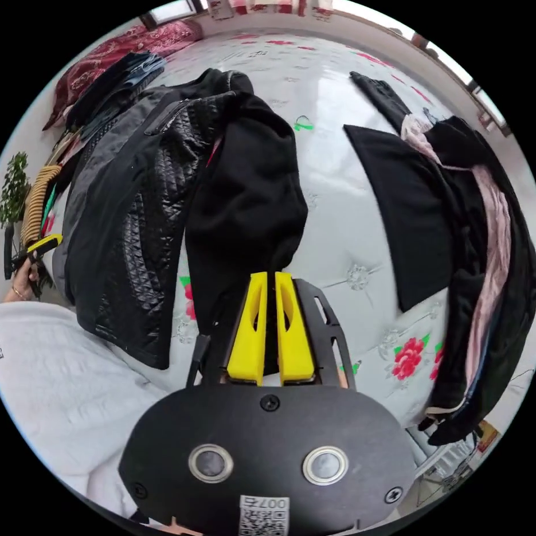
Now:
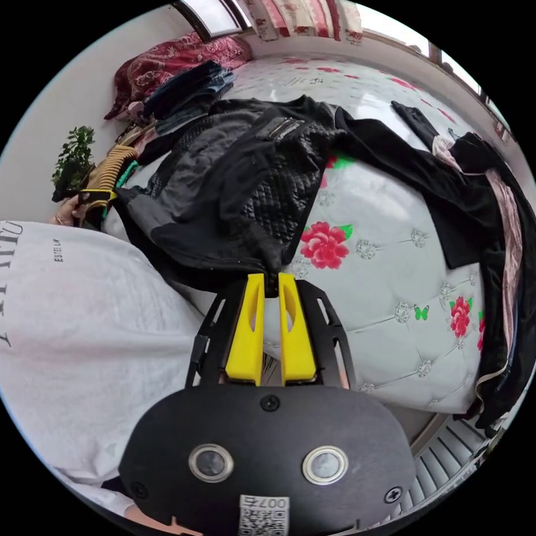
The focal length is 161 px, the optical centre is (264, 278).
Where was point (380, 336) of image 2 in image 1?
hidden
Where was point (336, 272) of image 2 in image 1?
hidden
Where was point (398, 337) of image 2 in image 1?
hidden
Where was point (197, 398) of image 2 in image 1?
on the gripper
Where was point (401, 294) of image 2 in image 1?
hidden
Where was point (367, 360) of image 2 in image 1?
hidden
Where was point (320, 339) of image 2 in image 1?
on the gripper
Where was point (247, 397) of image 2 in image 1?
on the gripper
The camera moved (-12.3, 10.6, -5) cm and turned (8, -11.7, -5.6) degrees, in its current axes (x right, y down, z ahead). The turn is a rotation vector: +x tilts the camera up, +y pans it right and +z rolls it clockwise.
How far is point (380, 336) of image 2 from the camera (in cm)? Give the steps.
Match in image 1: hidden, so can't triangulate
Estimated depth ~ 20.0 cm
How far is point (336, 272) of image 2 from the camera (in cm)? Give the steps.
Match in image 1: hidden, so can't triangulate
Estimated depth ~ 23.2 cm
